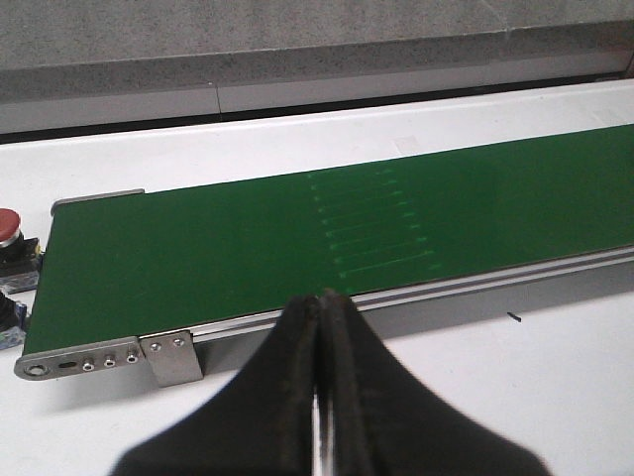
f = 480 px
3D dist the spot at (265, 36) to the spot at (228, 242):
313 millimetres
the spot at (234, 132) or the spot at (230, 314) nearer camera:
The spot at (230, 314)
farther one between the spot at (228, 242) and the spot at (154, 18):
The spot at (154, 18)
the spot at (521, 83) camera range:
692 millimetres
sensor-to-spot at (446, 94) distance:
679 millimetres
the spot at (265, 36) camera range:
598 millimetres
